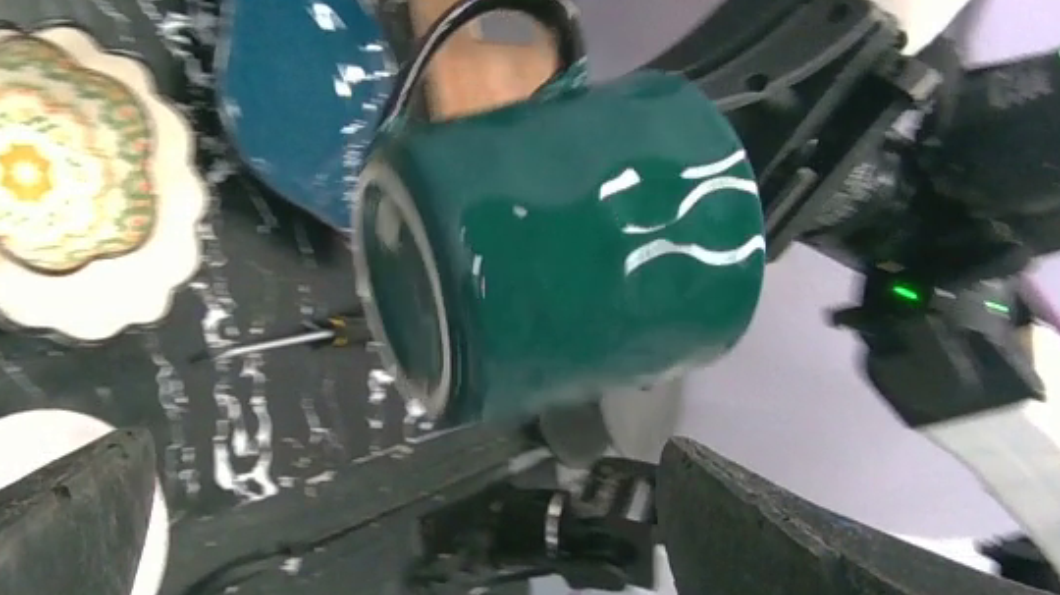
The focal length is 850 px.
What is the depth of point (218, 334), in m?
0.476
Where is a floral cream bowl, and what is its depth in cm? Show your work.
Pixel: (57, 216)
Opposite edges: (41, 332), (80, 32)
Apparent size = sqrt((80 - 41)**2 + (332 - 32)**2) = 303 px
Real size ~ 13.2 cm
Depth = focal length * real size / apparent size = 850 * 13.2 / 303 = 37.0 cm
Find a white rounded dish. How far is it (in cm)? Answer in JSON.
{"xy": [28, 438], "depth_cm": 33.1}
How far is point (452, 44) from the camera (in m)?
0.659
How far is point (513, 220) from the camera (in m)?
0.199
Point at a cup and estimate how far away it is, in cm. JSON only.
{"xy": [560, 216], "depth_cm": 20.0}
